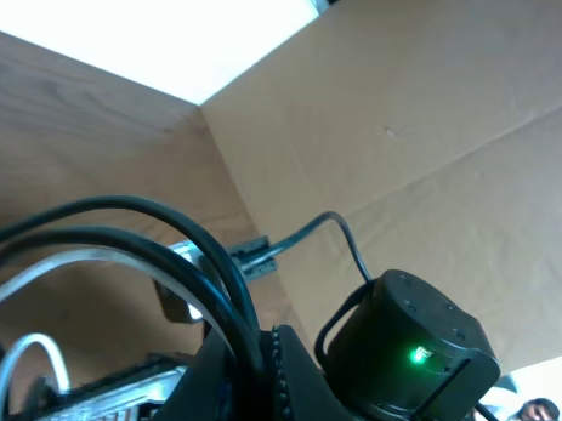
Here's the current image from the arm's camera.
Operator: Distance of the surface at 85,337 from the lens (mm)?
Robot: 410 millimeters.
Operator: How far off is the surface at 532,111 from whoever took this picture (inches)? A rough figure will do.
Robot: 29 inches.
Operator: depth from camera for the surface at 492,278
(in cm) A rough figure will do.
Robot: 78 centimeters.
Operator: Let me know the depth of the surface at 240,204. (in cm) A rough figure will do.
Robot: 93 centimeters.
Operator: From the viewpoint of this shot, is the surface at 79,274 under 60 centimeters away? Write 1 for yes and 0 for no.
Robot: 1
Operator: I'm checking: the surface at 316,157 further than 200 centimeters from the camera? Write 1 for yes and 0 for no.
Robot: 0
